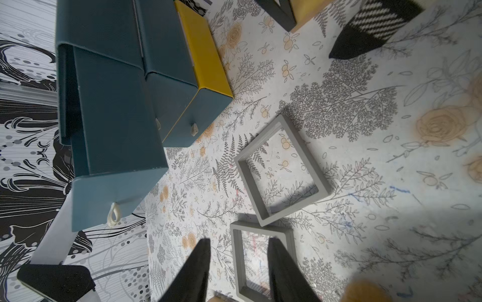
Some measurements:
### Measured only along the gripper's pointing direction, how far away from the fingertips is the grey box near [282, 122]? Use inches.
6.1

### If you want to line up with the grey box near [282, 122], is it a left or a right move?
right

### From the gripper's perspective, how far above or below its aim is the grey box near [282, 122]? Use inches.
up 0.8

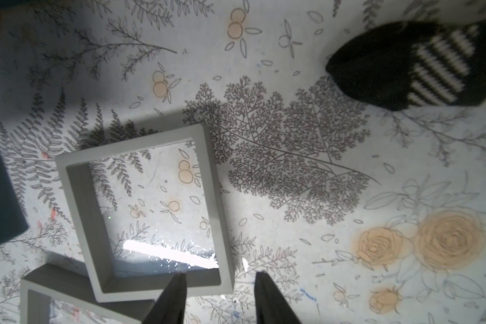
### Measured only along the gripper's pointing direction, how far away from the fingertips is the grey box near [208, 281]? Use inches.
1.1

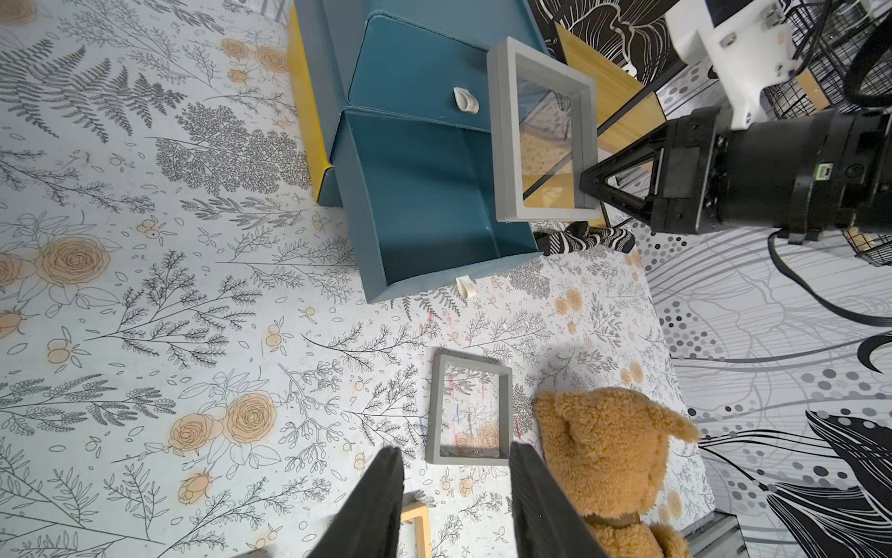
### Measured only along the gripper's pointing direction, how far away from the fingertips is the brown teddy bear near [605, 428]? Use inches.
7.5

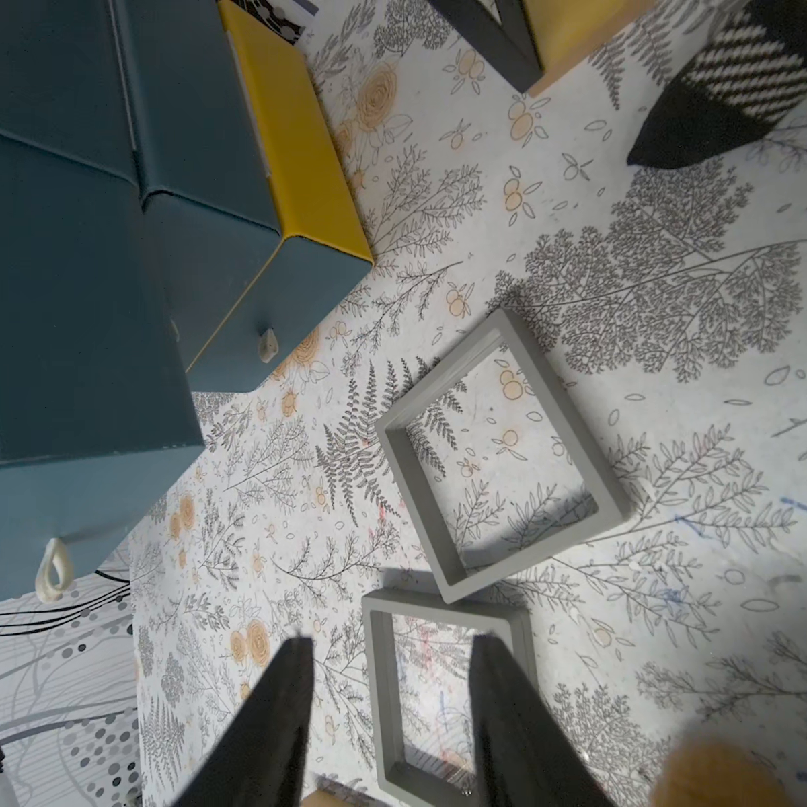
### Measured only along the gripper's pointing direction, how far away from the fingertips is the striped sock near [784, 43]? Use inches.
4.7

